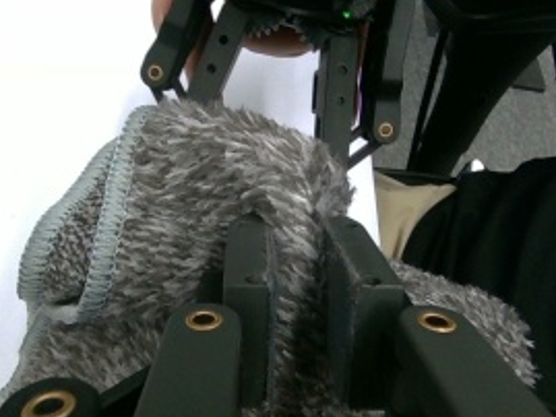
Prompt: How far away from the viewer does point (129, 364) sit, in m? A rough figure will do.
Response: That's 0.09 m.

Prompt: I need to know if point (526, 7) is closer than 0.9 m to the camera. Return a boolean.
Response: True

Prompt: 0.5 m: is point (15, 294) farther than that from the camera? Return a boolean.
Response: False

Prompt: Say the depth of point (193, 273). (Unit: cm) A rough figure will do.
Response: 9 cm.

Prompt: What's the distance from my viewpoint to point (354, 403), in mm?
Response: The camera is 78 mm from point (354, 403).

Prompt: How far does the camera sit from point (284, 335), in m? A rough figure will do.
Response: About 0.09 m from the camera.

